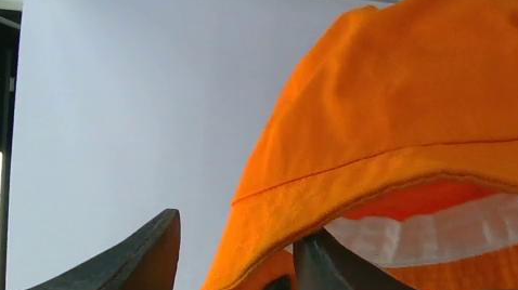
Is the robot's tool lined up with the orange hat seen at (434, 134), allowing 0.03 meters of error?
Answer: no
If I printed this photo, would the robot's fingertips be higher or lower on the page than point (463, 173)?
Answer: The robot's fingertips are lower in the photo.
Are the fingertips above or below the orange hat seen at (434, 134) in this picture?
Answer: The fingertips appear below the orange hat seen at (434, 134) in the picture.
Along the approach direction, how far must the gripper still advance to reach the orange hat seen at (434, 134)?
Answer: Looks like 2.3 centimeters.
